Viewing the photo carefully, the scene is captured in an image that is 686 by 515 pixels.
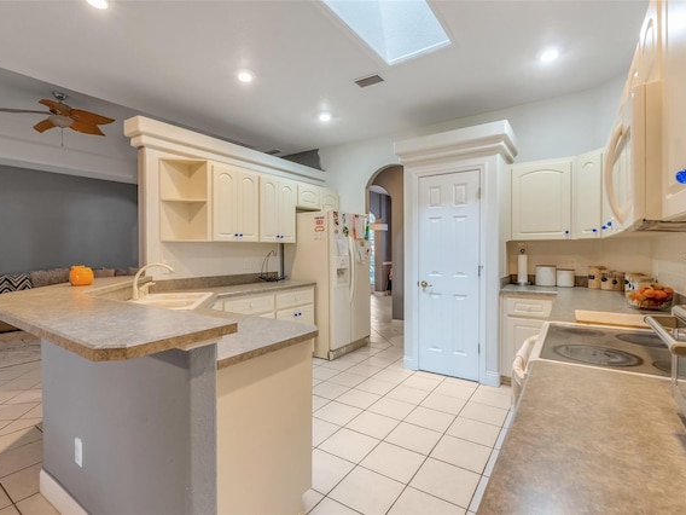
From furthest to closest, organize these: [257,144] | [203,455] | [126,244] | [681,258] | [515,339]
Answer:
[126,244] > [257,144] > [515,339] > [681,258] > [203,455]

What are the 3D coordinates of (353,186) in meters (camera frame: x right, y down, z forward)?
(0.15, -1.01, 4.87)

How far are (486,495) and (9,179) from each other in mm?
7650

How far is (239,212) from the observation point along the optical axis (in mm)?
3777

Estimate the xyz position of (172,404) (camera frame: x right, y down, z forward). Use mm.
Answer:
(-568, 487, 1126)

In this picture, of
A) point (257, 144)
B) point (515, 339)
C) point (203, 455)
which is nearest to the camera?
point (203, 455)

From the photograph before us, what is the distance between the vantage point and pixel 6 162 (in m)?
4.89

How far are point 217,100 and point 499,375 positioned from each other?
3824 mm

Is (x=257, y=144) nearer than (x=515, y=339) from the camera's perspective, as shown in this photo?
No

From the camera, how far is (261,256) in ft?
14.9

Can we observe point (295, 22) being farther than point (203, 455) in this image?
Yes

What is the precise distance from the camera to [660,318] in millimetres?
1149

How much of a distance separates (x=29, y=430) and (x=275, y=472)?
2.26 metres

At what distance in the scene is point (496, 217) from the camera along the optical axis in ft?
10.3

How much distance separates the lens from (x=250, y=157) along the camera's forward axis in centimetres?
393

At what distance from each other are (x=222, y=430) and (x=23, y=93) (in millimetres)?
4520

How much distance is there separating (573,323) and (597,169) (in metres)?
1.94

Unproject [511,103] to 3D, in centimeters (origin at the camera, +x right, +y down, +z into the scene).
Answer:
(177, -162, 360)

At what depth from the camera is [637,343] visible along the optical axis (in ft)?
4.61

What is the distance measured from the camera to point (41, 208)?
577 cm

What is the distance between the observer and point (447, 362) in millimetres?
3432

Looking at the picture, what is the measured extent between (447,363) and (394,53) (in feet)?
9.40

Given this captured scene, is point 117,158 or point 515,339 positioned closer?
point 515,339
